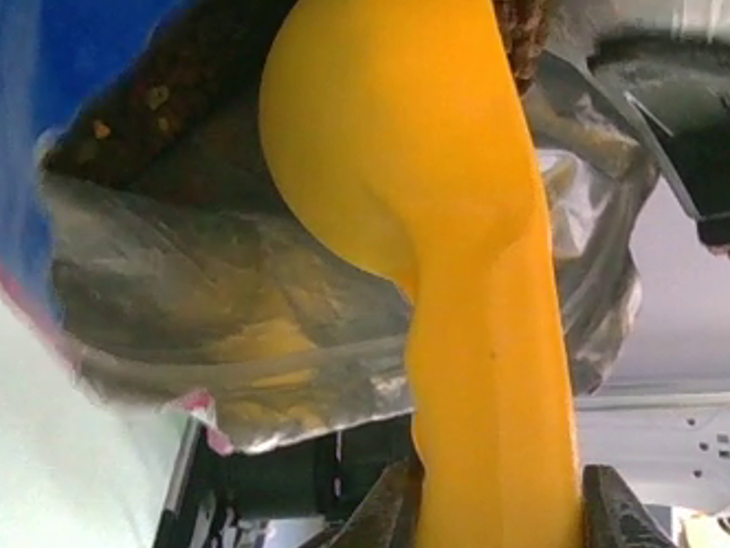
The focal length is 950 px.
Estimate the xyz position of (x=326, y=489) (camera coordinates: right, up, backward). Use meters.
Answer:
(-0.021, -0.129, -0.566)

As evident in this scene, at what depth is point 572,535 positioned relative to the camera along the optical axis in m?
0.114

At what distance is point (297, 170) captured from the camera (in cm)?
16.8

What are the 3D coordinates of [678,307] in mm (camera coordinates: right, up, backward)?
(307, -31, -892)

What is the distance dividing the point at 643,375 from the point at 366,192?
850 millimetres

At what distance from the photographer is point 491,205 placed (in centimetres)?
14.5

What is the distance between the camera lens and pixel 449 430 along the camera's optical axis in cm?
12.3

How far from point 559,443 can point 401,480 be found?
0.073ft

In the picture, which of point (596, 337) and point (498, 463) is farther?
point (596, 337)

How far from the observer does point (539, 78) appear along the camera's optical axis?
235 millimetres

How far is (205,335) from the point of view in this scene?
185mm

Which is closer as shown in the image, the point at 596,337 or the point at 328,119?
the point at 328,119

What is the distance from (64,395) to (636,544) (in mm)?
355

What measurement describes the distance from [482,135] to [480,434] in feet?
0.169

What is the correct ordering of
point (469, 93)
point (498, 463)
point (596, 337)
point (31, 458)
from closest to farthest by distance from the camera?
point (498, 463), point (469, 93), point (596, 337), point (31, 458)

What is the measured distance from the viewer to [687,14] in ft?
0.682

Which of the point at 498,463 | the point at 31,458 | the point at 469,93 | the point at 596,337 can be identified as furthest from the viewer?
the point at 31,458

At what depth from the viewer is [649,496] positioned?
0.552m

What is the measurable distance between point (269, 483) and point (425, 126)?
455 mm

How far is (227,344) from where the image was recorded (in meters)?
0.186

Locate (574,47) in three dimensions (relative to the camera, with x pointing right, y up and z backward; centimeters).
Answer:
(4.9, 5.3, -22.0)

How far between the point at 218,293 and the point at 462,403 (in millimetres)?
74
